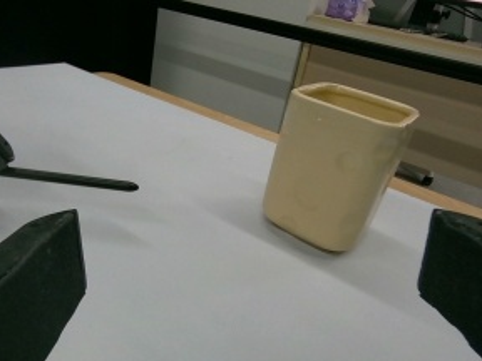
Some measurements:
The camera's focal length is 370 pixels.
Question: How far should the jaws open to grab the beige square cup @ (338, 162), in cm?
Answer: Around 8.4cm across.

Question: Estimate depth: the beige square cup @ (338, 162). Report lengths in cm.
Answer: Approximately 24.4cm.

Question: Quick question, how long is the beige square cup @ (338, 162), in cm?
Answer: Looks like 13.2cm.

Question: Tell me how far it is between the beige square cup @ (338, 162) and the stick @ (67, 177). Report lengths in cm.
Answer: Just about 19.0cm.

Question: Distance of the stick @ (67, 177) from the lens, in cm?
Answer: Approximately 26.0cm.

